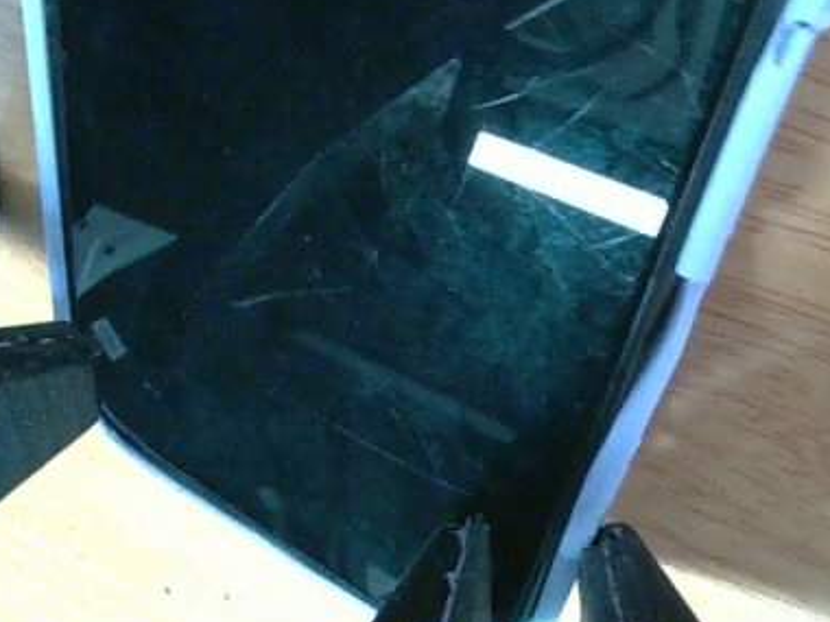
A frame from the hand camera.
**To get the tool pointing straight at the phone at 420,40, which way do I go and by how much?**
That's 10 millimetres left and 57 millimetres up.

**Along the approach direction, how far must the gripper still advance to reach the phone at 420,40?**
Roughly 6 millimetres ahead of the tips.

